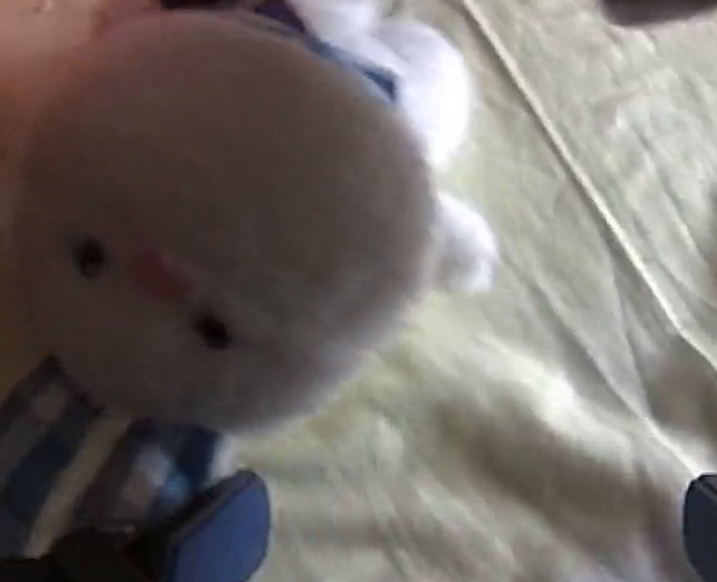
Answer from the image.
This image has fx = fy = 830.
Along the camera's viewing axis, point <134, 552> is 4 in out.
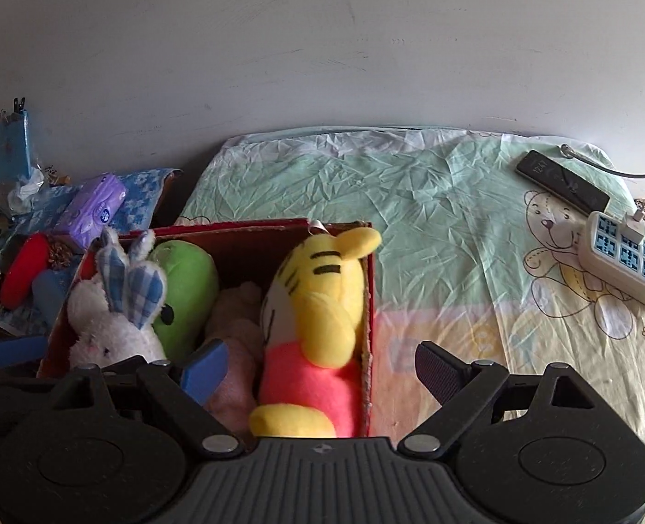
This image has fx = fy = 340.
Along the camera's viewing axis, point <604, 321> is 12 in out.
